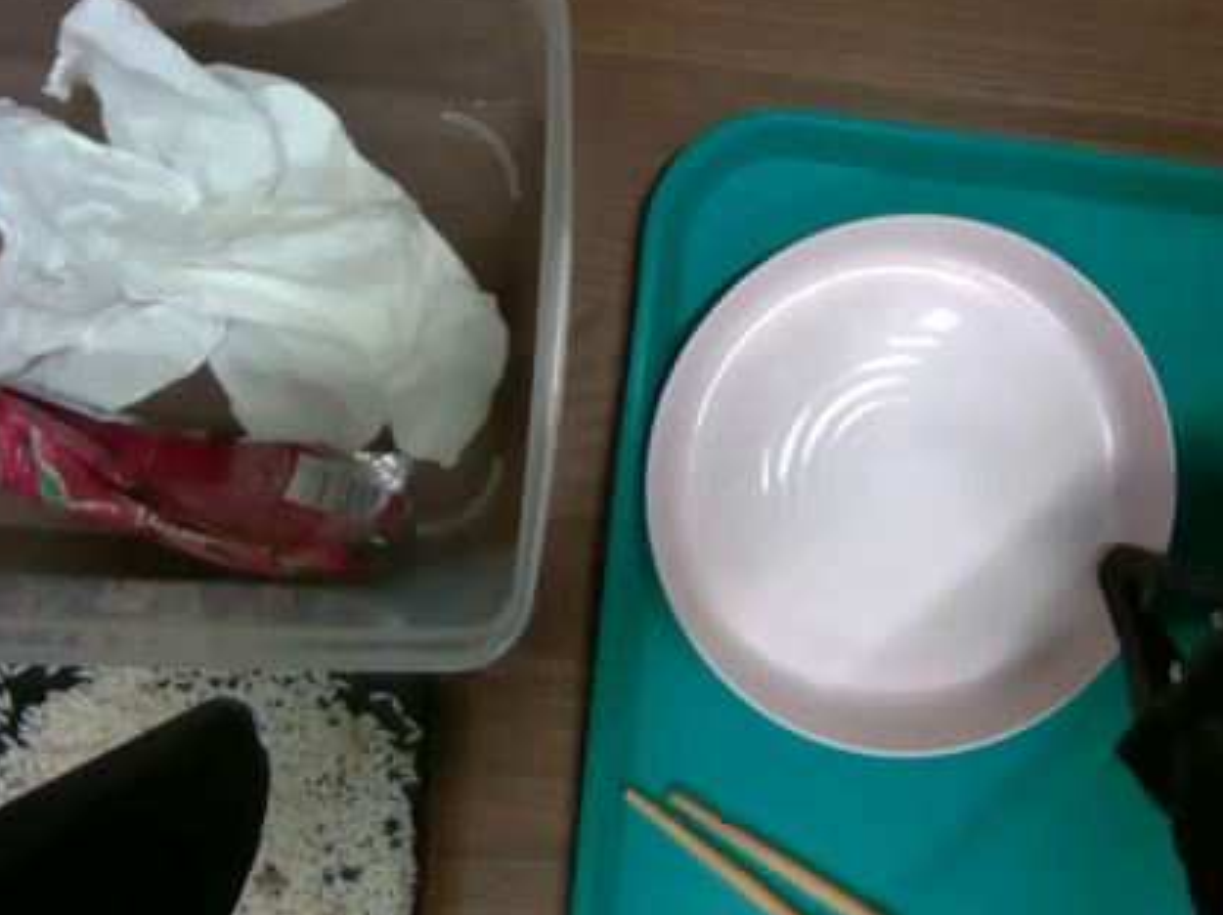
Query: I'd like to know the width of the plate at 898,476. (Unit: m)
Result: 0.172 m
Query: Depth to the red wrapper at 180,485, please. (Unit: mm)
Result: 305 mm
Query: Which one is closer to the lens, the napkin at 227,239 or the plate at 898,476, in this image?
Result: the napkin
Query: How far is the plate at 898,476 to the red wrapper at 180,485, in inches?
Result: 9.5 in
